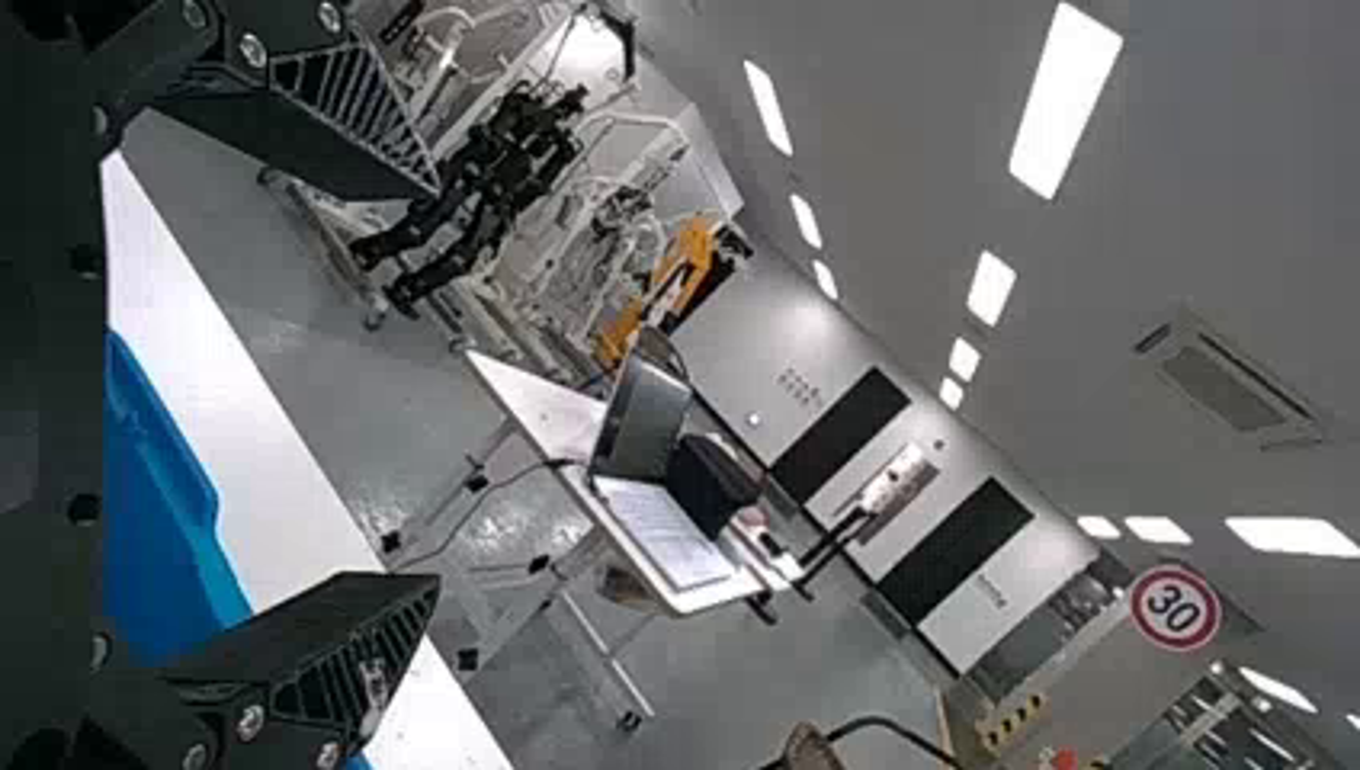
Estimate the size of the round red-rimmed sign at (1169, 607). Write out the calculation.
Real span ~ 46.9 cm
Opposite edges: (1133, 607), (1220, 607)
Span in pixels = 1220 - 1133 = 87 px
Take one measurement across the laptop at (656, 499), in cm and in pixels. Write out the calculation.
Real span ~ 37.6 cm
Opposite edges: (624, 365), (677, 587)
Span in pixels = sqrt((677 - 624)**2 + (587 - 365)**2) = 228 px
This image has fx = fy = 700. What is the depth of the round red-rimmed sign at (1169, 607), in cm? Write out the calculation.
Depth = focal length * real span / span in pixels = 700 * 46.9 / 87 = 377.4 cm
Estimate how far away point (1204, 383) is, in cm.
367.3
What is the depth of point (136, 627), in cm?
26.5
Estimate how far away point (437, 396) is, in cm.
302.3
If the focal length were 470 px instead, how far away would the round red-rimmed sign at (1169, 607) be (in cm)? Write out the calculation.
Depth = focal length * real span / span in pixels = 470 * 46.9 / 87 = 253.4 cm
